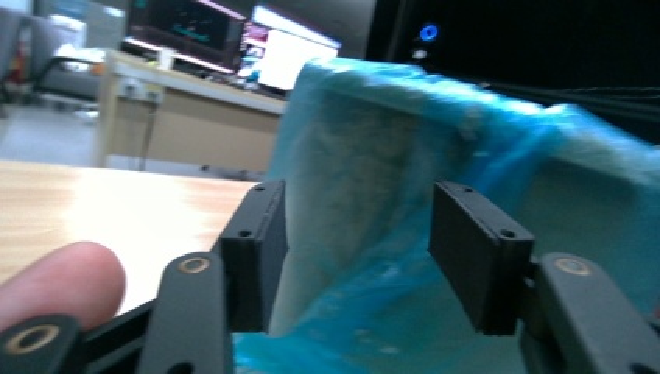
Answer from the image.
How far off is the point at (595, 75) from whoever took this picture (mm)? Approx. 1103 mm
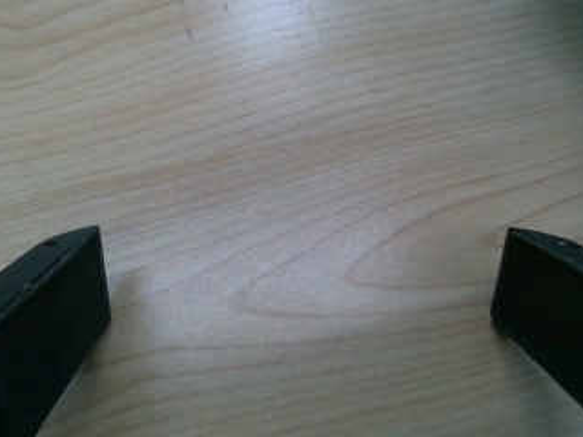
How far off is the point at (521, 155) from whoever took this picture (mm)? Approx. 123 mm
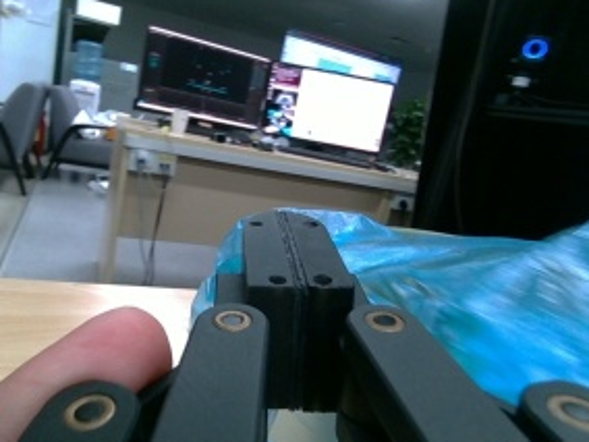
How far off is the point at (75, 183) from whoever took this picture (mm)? Approx. 3447 mm
